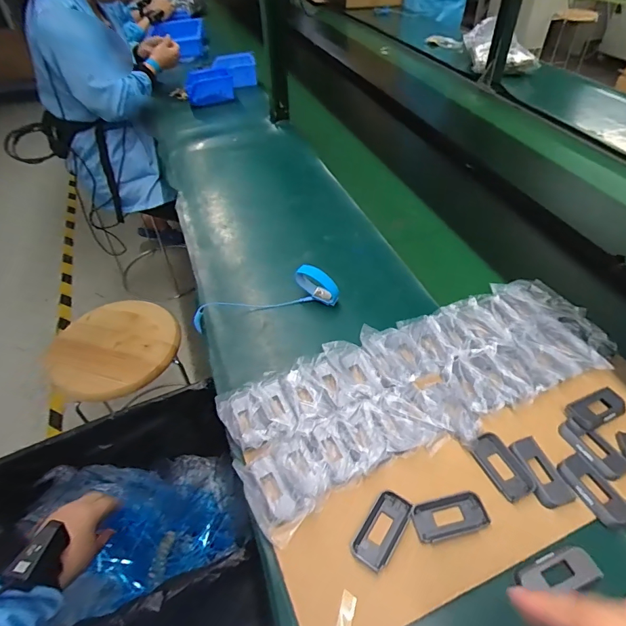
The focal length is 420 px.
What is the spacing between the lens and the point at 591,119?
1191mm

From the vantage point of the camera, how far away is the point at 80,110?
108.0 centimetres

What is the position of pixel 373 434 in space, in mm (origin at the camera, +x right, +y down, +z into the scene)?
(72, 144, 499)

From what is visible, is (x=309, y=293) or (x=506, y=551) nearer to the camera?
(x=506, y=551)

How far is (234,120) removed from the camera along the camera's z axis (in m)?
1.211

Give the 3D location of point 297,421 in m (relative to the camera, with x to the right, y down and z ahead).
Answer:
(-0.019, 0.132, 0.515)

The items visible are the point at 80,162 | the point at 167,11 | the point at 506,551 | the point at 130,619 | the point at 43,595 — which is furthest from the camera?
the point at 167,11

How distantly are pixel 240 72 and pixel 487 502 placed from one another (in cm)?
119.1

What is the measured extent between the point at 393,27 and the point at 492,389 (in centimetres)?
207.1

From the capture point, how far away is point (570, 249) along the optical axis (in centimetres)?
79.8

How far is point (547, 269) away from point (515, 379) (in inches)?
17.01

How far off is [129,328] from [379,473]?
2.648 feet

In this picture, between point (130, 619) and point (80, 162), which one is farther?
point (80, 162)

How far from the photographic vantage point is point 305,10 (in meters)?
1.822

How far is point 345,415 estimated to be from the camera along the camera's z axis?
522 mm

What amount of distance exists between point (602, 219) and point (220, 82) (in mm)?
1008

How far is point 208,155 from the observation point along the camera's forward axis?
100.0cm

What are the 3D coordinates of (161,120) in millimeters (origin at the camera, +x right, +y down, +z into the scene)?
(-430, -545, 1197)

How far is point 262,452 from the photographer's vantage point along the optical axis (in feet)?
1.620

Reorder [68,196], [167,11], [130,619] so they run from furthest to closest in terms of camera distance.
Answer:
[68,196] > [167,11] > [130,619]

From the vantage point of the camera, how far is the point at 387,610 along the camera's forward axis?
0.391m

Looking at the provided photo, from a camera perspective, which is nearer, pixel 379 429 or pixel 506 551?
pixel 506 551

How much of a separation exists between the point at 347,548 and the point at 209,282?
463 millimetres
